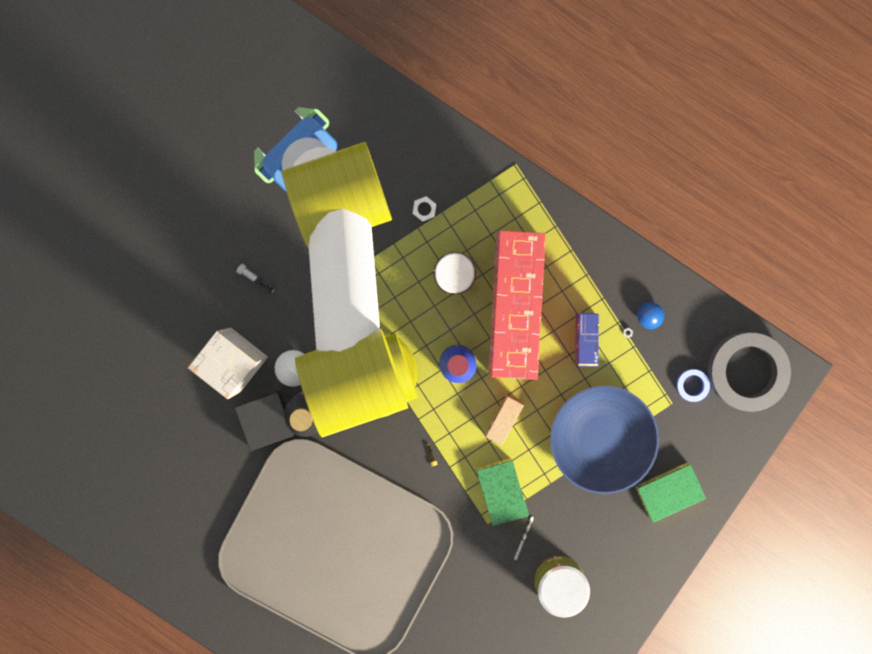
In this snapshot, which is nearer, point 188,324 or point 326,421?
point 326,421

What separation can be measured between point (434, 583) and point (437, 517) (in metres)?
0.099

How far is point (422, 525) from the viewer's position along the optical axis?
2918mm

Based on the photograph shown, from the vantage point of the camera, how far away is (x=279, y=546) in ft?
9.574

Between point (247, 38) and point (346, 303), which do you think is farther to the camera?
point (247, 38)

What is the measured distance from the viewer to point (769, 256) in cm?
373.0

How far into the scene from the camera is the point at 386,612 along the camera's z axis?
9.582 feet

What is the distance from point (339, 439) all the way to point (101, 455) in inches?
13.99

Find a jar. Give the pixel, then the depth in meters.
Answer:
[454, 272], 2.781 meters

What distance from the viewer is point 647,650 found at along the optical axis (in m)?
3.748

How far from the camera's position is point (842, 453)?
147.21 inches

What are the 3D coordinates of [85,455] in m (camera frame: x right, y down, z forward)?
(-0.521, 0.191, 2.918)

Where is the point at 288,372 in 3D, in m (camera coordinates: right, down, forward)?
(-0.215, 0.066, 2.862)

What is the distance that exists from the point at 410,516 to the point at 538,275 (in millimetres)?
436

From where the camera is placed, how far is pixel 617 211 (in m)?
3.728

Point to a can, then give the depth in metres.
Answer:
[562, 586], 2.813 metres

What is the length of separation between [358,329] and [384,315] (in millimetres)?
656

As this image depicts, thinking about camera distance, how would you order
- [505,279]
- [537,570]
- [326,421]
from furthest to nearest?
[537,570], [505,279], [326,421]

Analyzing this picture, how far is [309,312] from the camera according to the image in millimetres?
2913
